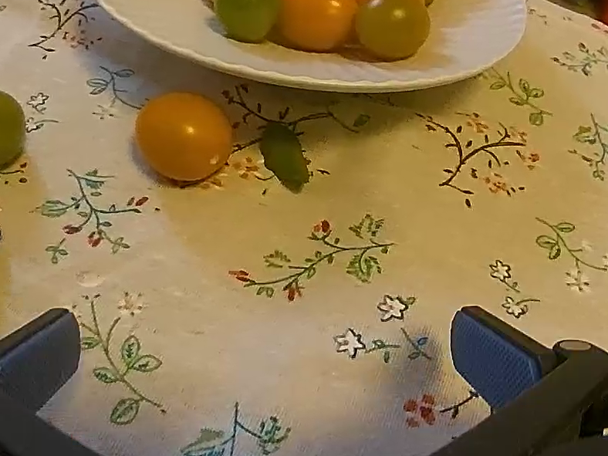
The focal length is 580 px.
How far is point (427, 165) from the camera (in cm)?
21.6
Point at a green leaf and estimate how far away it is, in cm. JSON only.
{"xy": [126, 409], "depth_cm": 15.2}
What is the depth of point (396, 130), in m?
0.226
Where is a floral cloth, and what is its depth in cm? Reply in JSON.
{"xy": [593, 193], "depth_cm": 21.5}
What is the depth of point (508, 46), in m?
0.215
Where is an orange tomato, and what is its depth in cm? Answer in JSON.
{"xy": [319, 11], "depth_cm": 23.4}
